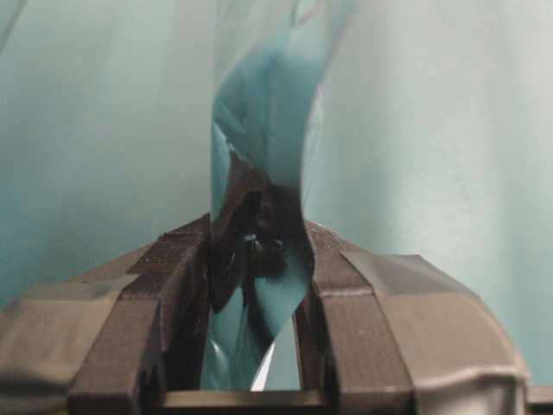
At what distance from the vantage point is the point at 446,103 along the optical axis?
0.675 ft

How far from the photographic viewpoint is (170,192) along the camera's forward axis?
17.7cm

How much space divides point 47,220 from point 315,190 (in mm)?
86

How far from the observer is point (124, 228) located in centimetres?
17.0

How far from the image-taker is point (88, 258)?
0.540ft

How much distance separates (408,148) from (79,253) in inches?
4.55

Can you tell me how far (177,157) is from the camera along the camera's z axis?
18.4 centimetres

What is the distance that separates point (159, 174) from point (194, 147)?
0.051ft

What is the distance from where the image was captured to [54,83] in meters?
0.196

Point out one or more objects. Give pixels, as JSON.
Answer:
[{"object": "bag", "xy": [263, 113]}]

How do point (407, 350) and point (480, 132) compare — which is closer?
point (407, 350)

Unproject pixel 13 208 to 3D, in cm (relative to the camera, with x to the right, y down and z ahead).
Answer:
(-7.8, 0.1, 17.0)

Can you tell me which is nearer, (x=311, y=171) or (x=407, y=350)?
(x=407, y=350)

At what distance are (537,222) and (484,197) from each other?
1.9cm

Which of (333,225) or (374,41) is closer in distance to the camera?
(333,225)

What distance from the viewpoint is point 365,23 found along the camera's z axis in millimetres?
223

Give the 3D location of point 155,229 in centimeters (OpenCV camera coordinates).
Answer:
(-3.4, 0.8, 17.1)

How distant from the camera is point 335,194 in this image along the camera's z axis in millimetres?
183
